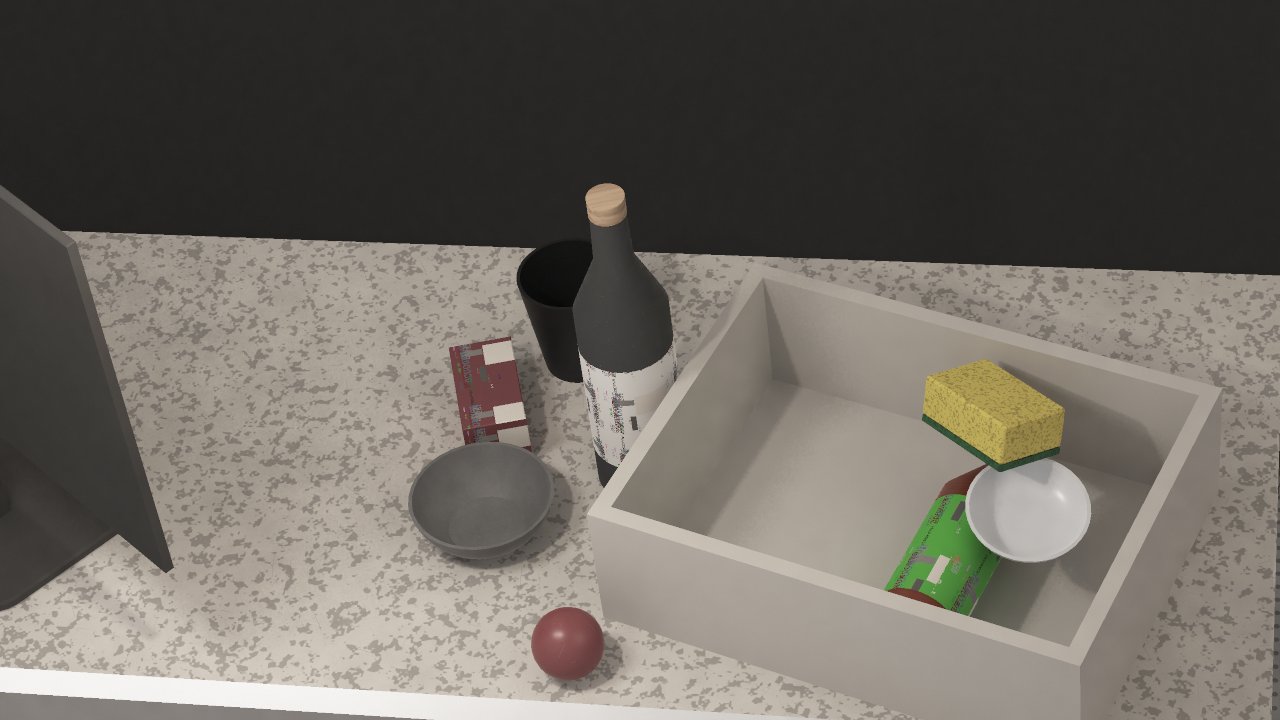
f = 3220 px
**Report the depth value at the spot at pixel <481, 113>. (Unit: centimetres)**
305cm

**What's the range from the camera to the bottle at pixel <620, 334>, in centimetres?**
249cm

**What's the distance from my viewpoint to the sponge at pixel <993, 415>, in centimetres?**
247cm

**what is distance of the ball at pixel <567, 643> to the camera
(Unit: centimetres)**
246cm

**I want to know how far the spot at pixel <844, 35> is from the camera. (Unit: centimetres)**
291cm

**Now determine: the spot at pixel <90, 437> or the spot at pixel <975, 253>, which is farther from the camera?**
The spot at pixel <975, 253>

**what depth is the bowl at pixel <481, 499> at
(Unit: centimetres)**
264cm

